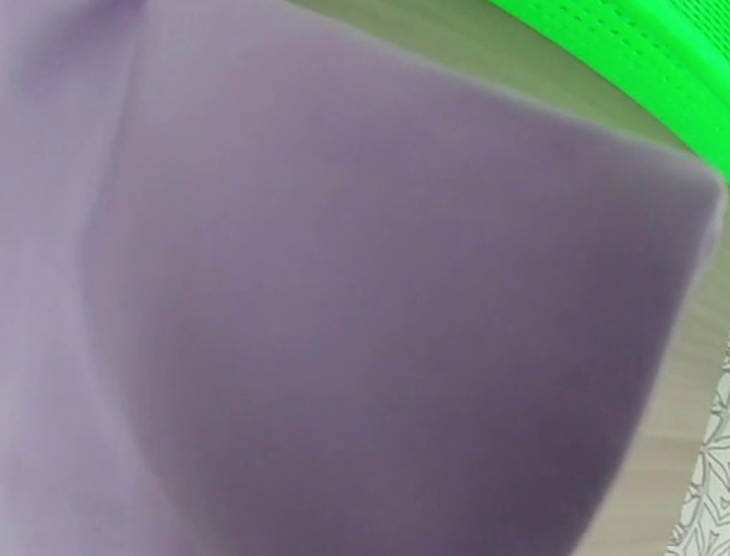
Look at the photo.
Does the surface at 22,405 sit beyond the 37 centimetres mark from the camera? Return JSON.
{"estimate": false}
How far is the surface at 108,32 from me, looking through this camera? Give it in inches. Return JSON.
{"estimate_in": 6.8}
